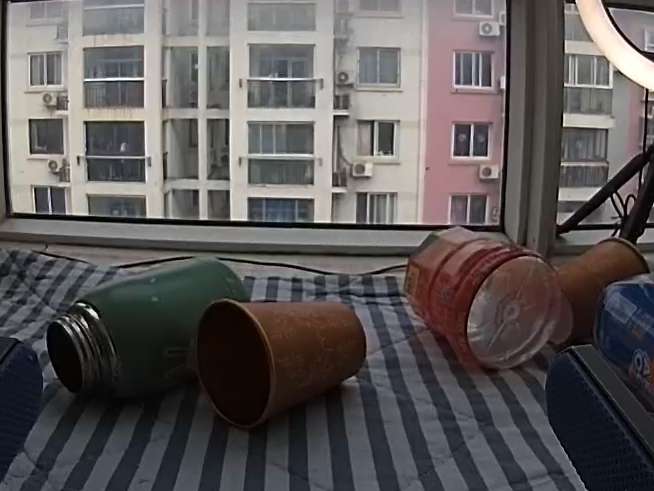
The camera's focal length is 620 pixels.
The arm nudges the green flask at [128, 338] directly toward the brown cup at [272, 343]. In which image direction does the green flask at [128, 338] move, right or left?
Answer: right
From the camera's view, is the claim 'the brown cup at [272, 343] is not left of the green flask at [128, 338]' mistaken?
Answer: no
